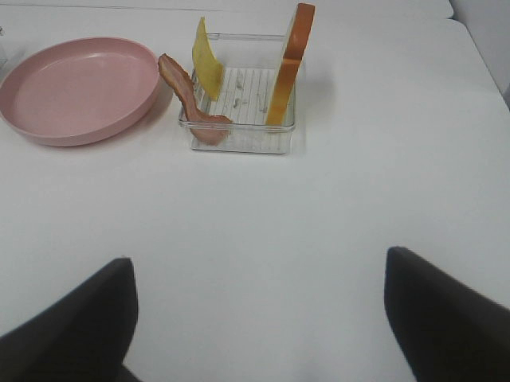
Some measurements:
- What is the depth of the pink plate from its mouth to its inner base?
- 24 mm
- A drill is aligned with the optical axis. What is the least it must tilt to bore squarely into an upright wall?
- 52°
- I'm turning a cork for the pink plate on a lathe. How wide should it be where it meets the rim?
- 197 mm
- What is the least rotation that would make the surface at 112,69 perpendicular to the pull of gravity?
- 4°
